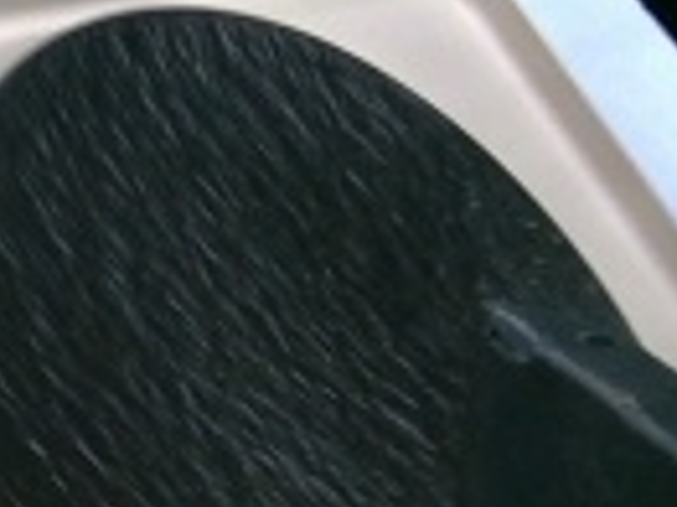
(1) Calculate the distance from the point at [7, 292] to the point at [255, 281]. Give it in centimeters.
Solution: Roughly 7.0 cm
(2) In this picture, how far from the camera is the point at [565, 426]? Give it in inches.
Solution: Roughly 3.8 in
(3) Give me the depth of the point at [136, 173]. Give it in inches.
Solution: Roughly 9.7 in
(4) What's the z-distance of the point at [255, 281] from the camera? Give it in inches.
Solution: Roughly 10.2 in
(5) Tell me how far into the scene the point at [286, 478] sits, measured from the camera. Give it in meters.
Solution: Roughly 0.236 m
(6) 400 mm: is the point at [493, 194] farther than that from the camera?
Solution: No
